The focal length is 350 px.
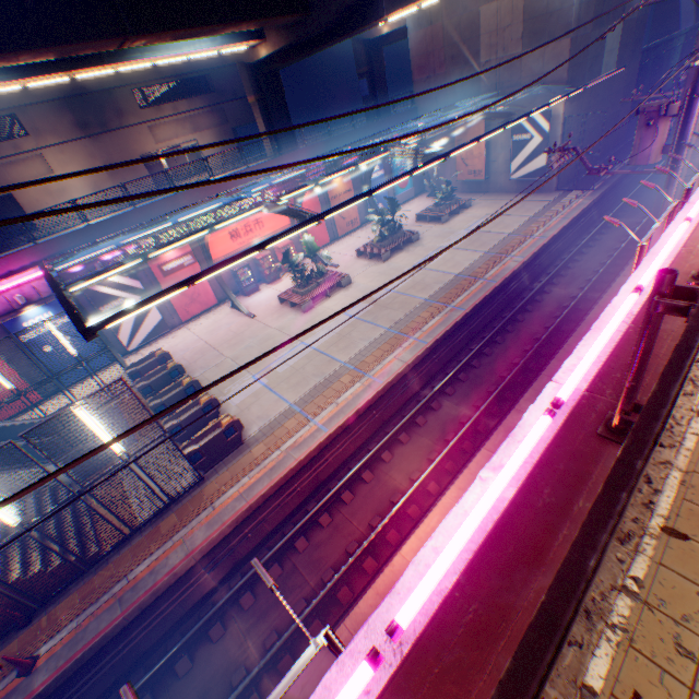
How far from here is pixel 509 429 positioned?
436 inches

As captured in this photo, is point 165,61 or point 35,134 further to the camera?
point 35,134

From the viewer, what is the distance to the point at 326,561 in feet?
34.0

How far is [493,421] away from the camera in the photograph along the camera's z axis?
12961 millimetres

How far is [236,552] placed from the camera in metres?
11.0

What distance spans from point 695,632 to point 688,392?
247 cm

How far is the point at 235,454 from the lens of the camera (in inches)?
508

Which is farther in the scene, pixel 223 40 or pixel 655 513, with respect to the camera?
pixel 223 40

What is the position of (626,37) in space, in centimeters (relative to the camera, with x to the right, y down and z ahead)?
(2139, -2409, 2700)

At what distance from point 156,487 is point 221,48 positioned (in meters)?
27.8

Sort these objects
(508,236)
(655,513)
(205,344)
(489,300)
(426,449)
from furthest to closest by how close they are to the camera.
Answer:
1. (508,236)
2. (205,344)
3. (489,300)
4. (426,449)
5. (655,513)

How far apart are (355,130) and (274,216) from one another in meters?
9.95

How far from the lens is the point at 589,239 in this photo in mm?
21844

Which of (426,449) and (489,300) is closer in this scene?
(426,449)

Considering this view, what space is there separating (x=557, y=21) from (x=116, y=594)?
35.1 m

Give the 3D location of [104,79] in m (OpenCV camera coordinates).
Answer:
(-22.31, -24.59, 31.80)

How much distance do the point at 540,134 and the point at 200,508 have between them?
99.2 feet

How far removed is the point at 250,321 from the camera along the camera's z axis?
2114 cm

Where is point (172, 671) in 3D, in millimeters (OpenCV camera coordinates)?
(-4618, 8369, 9094)

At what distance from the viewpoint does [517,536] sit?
2215mm

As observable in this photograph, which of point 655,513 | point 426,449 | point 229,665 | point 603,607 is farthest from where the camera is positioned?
point 426,449

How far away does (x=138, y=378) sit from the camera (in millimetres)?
17516

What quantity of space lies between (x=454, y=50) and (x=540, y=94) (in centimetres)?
747
